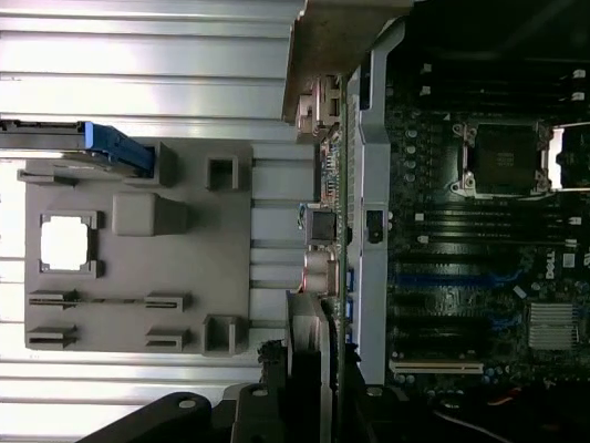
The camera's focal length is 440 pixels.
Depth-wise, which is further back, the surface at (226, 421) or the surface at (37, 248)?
the surface at (37, 248)
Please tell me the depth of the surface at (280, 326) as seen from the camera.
approx. 427 millimeters
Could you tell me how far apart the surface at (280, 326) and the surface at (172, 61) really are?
approx. 280 millimeters
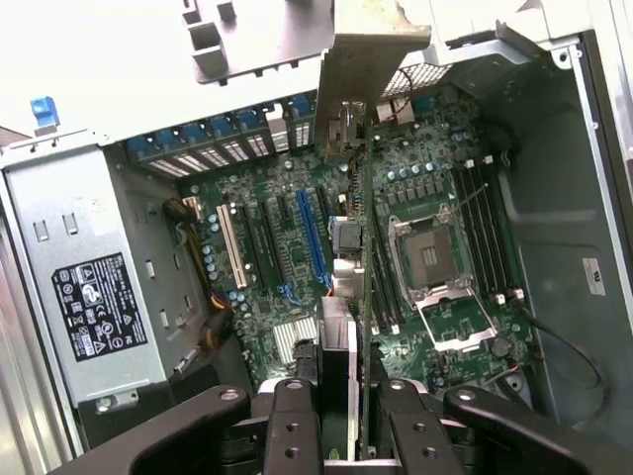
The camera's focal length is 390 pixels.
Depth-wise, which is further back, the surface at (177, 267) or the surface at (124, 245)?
the surface at (177, 267)
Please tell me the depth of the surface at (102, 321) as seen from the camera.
approx. 261 millimeters
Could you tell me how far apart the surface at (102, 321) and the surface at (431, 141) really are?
approx. 344 millimeters
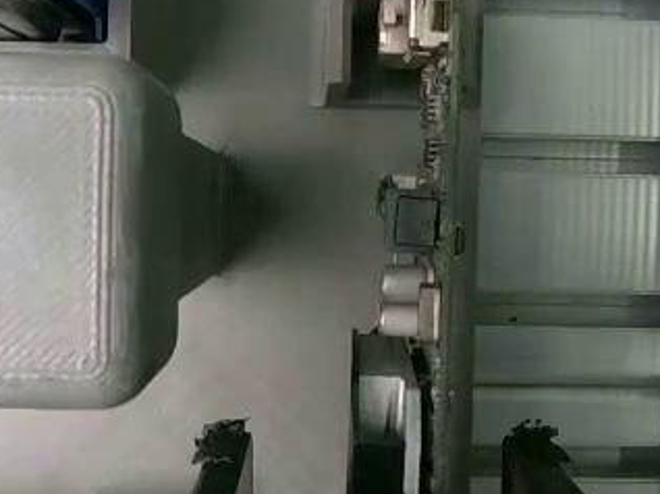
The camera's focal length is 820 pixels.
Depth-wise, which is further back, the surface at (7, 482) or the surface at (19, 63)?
the surface at (7, 482)
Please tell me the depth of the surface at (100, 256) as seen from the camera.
approx. 63 millimeters
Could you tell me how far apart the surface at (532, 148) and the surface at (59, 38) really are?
approx. 116 millimeters
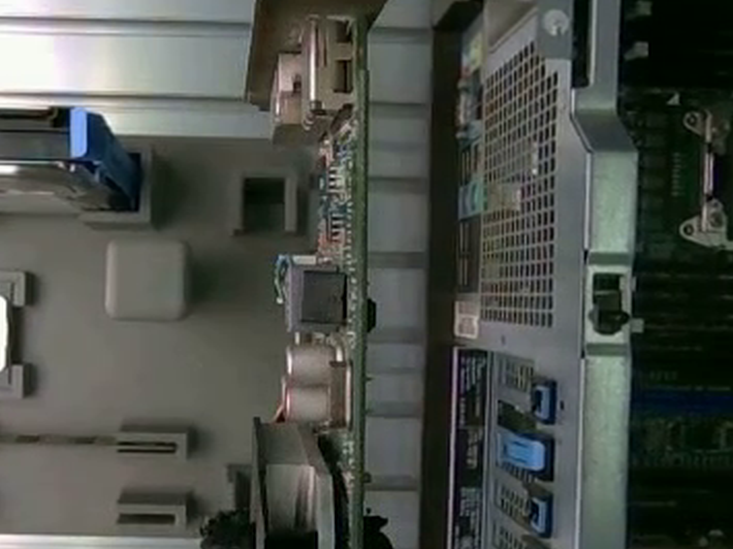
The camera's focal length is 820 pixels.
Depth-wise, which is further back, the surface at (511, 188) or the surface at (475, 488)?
the surface at (475, 488)
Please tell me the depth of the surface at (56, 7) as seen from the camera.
approx. 415 millimeters
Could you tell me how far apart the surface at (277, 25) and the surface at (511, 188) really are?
approx. 219 millimeters
